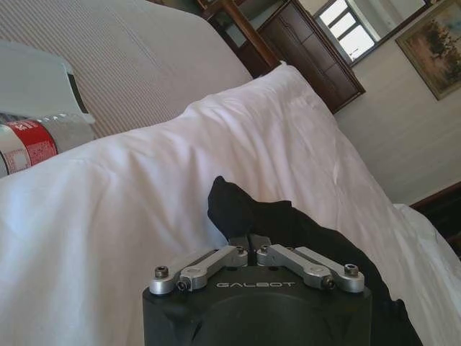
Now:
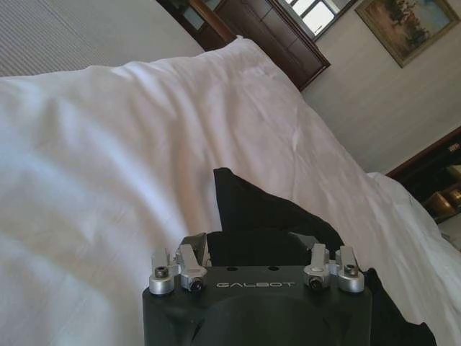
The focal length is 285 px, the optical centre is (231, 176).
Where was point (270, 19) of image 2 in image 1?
[310, 43]
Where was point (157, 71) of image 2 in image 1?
[237, 114]
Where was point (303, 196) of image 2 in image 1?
[344, 228]
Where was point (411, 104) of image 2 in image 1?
[445, 137]
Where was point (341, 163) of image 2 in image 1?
[372, 195]
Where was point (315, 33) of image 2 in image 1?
[351, 58]
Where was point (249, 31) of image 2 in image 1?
[289, 53]
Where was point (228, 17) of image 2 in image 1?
[270, 38]
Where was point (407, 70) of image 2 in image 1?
[443, 103]
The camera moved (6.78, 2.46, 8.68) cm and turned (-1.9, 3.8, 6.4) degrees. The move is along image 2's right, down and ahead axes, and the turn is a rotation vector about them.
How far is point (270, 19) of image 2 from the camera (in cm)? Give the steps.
Same point in image 1: (310, 43)
Lens distortion: small
With the camera's turn undone = (310, 43) rotated by (1.9, -3.8, -6.4) degrees = (275, 26)
Shift in y = 26 - 19 = 7 px, too small to triangulate
Depth by eye ≈ 268.9 cm
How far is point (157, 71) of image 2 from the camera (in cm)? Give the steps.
Same point in image 1: (237, 114)
Lens distortion: small
With the camera's turn undone = (237, 114) rotated by (1.9, -3.8, -6.4) degrees = (211, 105)
Shift in x = 211 - 157 = 54 px
Pixels from centre = 211 - 231 = -20 px
Depth = (focal length × move right - pixels from centre × move ahead) / shift = (285 × 6.78 - (-20) × 8.68) / 54 = (1932.3 - (-173.6)) / 54 = 2105.9 / 54 = 39.0 cm
